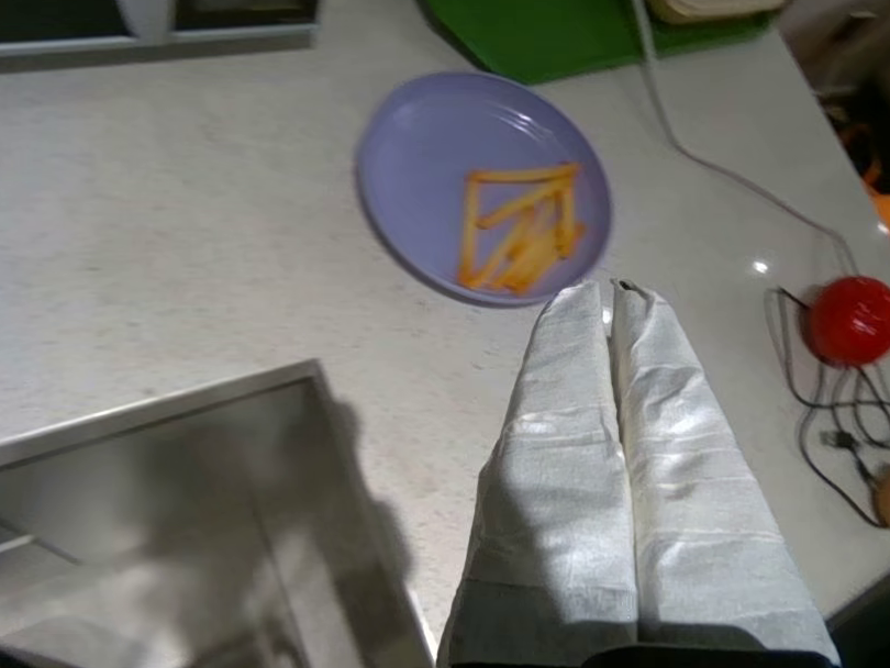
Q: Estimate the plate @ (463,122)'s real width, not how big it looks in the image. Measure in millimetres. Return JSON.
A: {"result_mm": 195}
